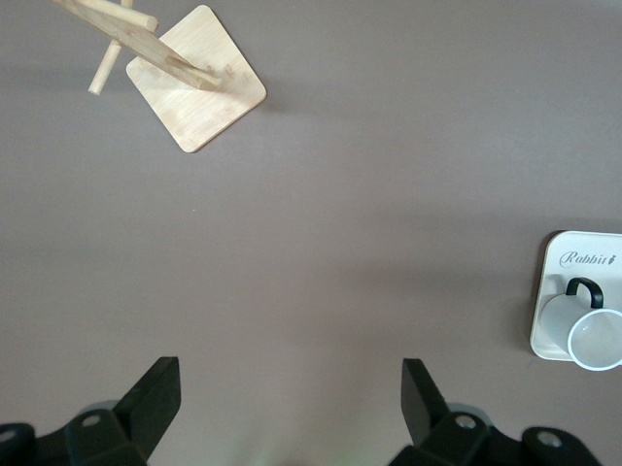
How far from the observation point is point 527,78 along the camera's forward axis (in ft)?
1.843

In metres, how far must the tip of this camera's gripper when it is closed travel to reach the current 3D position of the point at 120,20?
0.288

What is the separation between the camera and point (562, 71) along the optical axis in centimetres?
55.9

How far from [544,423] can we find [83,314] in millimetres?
835

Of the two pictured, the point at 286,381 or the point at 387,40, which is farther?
the point at 286,381

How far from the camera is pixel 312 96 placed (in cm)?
57.6

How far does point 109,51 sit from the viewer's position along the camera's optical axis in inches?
14.09

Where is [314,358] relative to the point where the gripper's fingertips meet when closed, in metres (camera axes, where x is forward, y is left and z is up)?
(0.488, -0.011, -0.149)

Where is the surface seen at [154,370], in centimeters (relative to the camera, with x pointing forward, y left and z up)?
(13.8, 5.9, -4.9)

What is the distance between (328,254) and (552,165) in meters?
0.377

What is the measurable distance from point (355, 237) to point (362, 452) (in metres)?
0.401

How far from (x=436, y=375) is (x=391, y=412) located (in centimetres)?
10.5

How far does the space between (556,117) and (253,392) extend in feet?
2.201

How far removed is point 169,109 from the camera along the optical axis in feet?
1.894

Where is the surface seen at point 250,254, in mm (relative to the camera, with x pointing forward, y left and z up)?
(623, 105, -29)

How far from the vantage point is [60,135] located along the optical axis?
59.8cm

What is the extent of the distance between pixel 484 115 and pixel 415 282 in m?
0.284

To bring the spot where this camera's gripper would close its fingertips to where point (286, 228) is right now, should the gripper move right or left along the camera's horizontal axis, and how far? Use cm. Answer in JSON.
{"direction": "left", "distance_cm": 3.5}

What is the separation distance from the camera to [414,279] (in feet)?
2.042

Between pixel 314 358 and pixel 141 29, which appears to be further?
pixel 314 358

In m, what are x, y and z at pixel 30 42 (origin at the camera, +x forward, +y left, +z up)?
(0.574, 0.435, 0.299)

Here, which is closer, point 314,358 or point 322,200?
point 322,200

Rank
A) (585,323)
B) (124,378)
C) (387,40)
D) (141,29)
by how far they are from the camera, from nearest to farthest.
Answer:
(141,29) → (387,40) → (585,323) → (124,378)

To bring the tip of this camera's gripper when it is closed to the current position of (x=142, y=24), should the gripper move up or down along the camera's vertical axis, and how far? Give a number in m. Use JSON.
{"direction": "up", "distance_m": 0.215}

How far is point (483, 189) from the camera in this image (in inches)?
23.36

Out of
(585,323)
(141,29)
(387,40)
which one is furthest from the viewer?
(585,323)

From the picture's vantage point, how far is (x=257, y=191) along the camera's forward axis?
604 millimetres
